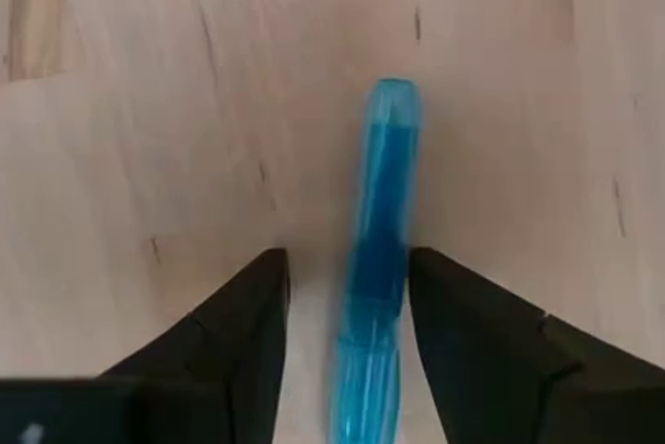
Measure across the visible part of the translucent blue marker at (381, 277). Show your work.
Physical size: about 1.2 cm
Edges: (345, 275), (404, 279)
Apparent size = sqrt((404 - 345)^2 + (279 - 275)^2) = 59 px
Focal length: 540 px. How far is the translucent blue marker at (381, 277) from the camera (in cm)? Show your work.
Depth = focal length * physical size / apparent size = 540 * 1.2 / 59 = 11.0 cm
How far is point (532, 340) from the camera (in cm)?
6.6
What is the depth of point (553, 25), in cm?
10.1
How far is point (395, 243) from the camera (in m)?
0.103
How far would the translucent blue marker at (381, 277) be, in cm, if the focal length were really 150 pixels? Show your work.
Depth = focal length * physical size / apparent size = 150 * 1.2 / 59 = 3.1 cm
